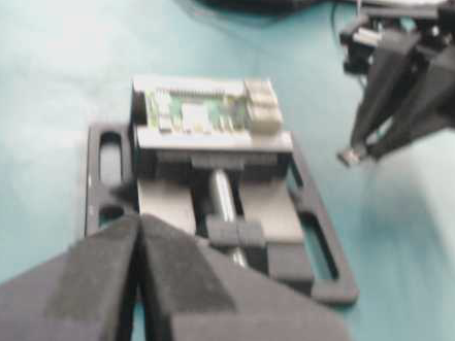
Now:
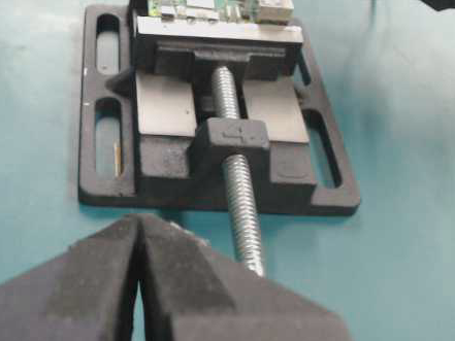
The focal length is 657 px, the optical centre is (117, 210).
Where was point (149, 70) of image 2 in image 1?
[149, 177]
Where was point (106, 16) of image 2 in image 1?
[109, 133]
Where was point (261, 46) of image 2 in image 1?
[254, 154]
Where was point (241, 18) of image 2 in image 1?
[234, 129]
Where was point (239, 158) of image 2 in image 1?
[238, 251]
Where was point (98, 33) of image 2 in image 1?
[101, 148]
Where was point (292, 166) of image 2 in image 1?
[290, 263]
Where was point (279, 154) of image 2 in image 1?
[276, 251]
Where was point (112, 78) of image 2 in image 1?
[116, 187]
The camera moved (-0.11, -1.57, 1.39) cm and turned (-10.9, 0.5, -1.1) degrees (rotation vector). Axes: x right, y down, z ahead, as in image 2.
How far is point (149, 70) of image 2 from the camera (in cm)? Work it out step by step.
Same point in image 1: (149, 177)
Lens distortion: small
With the camera's turn undone = (149, 177) rotated by (10.9, -0.5, 1.1) degrees = (146, 50)
Shift in y = 50 − 70 = -20 px
Pixels from centre = 50 − 210 = -160 px
Depth = (focal length × move down − pixels from centre × move ahead) ÷ shift = (657 × (-1.57) − (-160) × 1.39) ÷ (-20) = (-1031.49 − (-222.4)) ÷ (-20) = -809.09 ÷ (-20) = 40.5 cm
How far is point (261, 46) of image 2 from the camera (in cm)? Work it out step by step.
Same point in image 1: (254, 154)
Lens distortion: small
With the camera's turn undone = (254, 154) rotated by (10.9, -0.5, 1.1) degrees = (255, 27)
Shift in y = 27 − 46 = -19 px
Pixels from centre = 27 − 210 = -183 px
Depth = (focal length × move down − pixels from centre × move ahead) ÷ shift = (657 × (-1.57) − (-183) × 1.39) ÷ (-19) = (-1031.49 − (-254.37)) ÷ (-19) = -777.12 ÷ (-19) = 40.9 cm
